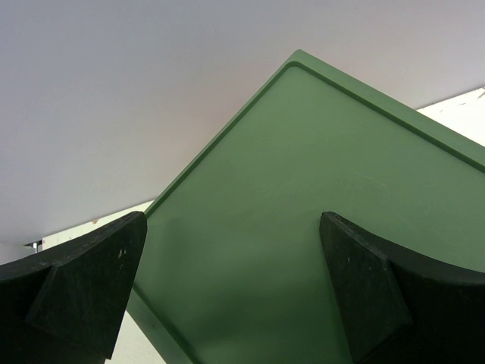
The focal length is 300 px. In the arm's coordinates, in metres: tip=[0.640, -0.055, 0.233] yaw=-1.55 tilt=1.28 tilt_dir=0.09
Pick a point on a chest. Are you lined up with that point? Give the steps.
Chest: at (303, 212)
Where the gripper would land if it went straight down: (235, 221)
Error right in the image ≈ 0.035 m
Error up in the image ≈ 0.002 m
Image right, in the arm's axes = (cos(yaw), sin(yaw)) = (cos(-1.55), sin(-1.55)) = (0.021, -1.000)
Image up, in the arm's axes = (-sin(yaw), cos(yaw)) = (1.000, 0.021)
Move = error right × image right + error up × image up = 0.035 × (0.021, -1.000) + 0.002 × (1.000, 0.021) = (0.003, -0.035) m
New position = tip + move = (0.640, -0.055) + (0.003, -0.035) = (0.643, -0.090) m
Distance to move = √(0.003² + (-0.035)²) = 0.035 m
Lined up (within 0.02 m)? 0.035 ≥ 0.02, so no
